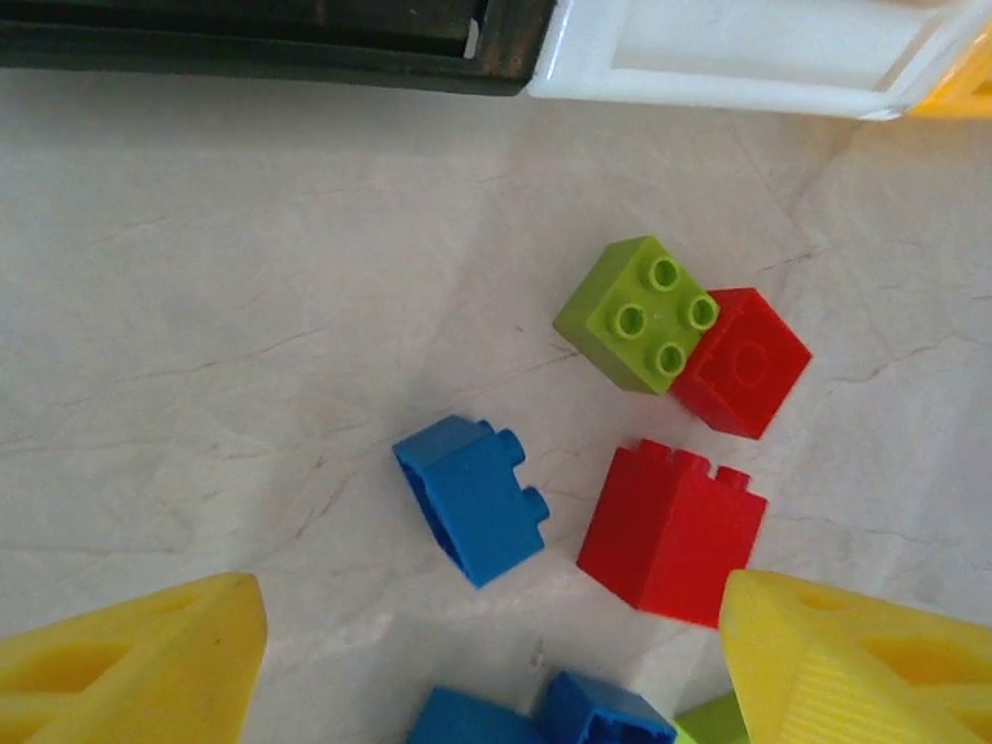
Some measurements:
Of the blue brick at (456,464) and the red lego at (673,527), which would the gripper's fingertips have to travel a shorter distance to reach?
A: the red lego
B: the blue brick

B

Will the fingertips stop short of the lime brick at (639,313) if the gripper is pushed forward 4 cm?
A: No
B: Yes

B

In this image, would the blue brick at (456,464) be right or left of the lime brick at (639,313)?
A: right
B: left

B

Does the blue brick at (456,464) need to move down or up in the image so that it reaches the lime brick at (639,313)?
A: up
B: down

A

